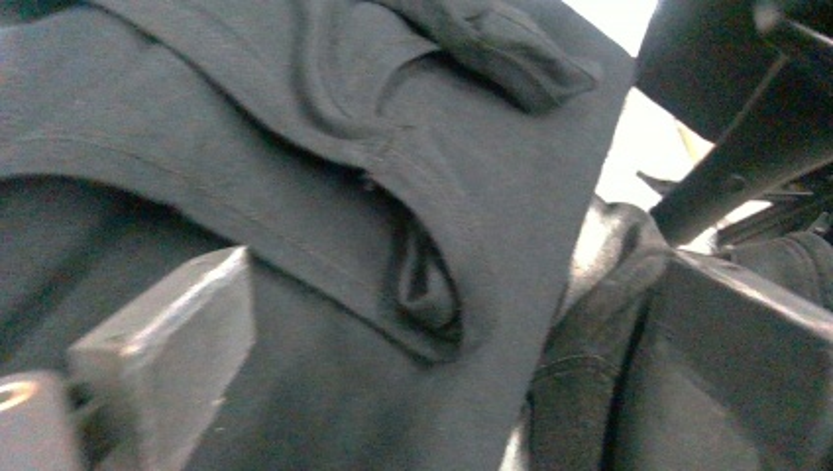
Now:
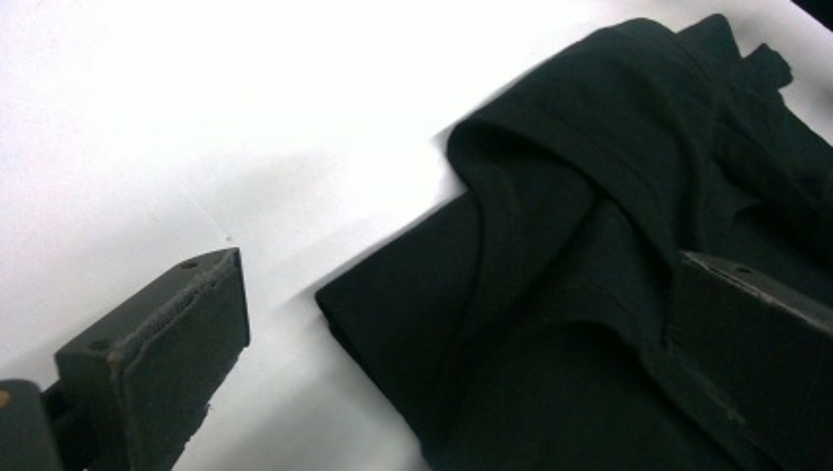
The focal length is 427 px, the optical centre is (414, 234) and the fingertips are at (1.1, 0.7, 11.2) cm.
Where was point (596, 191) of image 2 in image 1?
[139, 35]
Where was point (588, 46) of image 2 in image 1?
out of view
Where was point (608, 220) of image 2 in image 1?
[146, 64]
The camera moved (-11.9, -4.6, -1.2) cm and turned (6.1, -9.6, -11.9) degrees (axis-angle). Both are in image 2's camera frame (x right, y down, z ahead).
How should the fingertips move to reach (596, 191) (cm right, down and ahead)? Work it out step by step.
Same point in image 1: (139, 35)
Lens distortion: small
Corrected for the turn = (139, 35) rotated by (-6.1, 9.6, 11.9) degrees = (276, 62)
Disparity in x = 276 - 596 = -320 px
Pixels from centre = 276 - 414 = -138 px
Depth = (focal length * move right - pixels from centre * move ahead) / disparity = (427 * (-11.9) - (-138) * (-1.2)) / (-320) = (-5081.3 - 165.6) / (-320) = -5246.9 / (-320) = 16.4 cm
Right of the camera = (x - centre x) * depth / focal length = (596 - 414) * 16.4 / 427 = 7.0 cm
Down from the camera = (y - centre y) * depth / focal length = (191 - 234) * 16.4 / 427 = -1.7 cm
Offset = (right, down, depth) - fingertips = (7.0, -1.7, 16.4) - (1.1, 0.7, 11.2) = (5.9, -2.4, 5.2) cm
Between the fingers? no
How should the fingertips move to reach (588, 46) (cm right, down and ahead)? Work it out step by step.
Same point in image 1: out of view, so can't triangulate
Depth ~ 21.6 cm
Right of the camera = (x - centre x) * depth / focal length = (588 - 414) * 21.6 / 427 = 8.8 cm
Down from the camera = (y - centre y) * depth / focal length = (46 - 234) * 21.6 / 427 = -9.5 cm
Offset = (right, down, depth) - fingertips = (8.8, -9.5, 21.6) - (1.1, 0.7, 11.2) = (7.7, -10.2, 10.4) cm
Between the fingers? no
